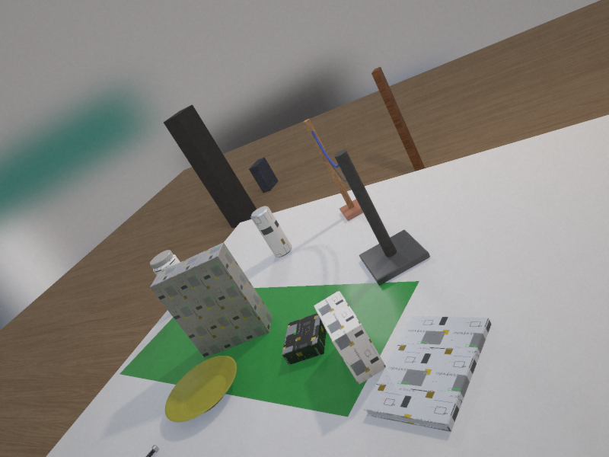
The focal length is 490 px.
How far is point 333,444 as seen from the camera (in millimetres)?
691

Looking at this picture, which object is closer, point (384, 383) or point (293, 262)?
point (384, 383)

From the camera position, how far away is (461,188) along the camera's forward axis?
1.132 m

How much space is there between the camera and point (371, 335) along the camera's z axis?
0.850m

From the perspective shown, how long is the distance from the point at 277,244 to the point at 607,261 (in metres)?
0.754

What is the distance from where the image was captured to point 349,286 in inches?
39.88

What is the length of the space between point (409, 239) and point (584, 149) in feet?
1.323

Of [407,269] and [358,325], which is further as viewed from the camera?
[407,269]

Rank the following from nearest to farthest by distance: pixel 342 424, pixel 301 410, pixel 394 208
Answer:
pixel 342 424 < pixel 301 410 < pixel 394 208

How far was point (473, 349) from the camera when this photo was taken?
2.275 feet

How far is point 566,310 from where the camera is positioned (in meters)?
0.689

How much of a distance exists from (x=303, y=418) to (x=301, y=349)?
0.441 ft

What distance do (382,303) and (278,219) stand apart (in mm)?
686

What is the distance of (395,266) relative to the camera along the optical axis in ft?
3.161

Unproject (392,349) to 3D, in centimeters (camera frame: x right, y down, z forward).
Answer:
(14.2, 19.5, 79.5)

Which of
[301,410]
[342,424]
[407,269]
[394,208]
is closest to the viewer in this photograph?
[342,424]

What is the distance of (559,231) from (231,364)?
2.096 ft

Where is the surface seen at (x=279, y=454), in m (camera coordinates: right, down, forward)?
(-0.036, 0.332, 0.724)

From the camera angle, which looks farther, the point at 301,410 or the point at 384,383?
the point at 301,410

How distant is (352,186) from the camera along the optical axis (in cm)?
94.1

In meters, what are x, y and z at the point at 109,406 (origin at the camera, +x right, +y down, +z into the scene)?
(-0.429, 0.391, 1.083)

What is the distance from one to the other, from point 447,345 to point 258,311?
1.362 feet

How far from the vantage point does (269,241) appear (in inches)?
50.23
